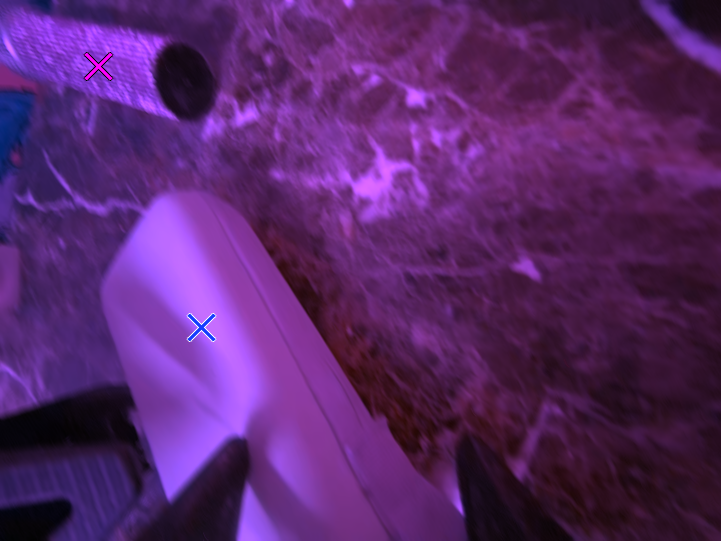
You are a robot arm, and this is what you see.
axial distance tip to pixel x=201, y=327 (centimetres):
3
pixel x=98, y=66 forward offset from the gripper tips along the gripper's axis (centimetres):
15
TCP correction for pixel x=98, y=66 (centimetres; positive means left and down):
(15, -11)
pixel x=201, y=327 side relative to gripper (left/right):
left
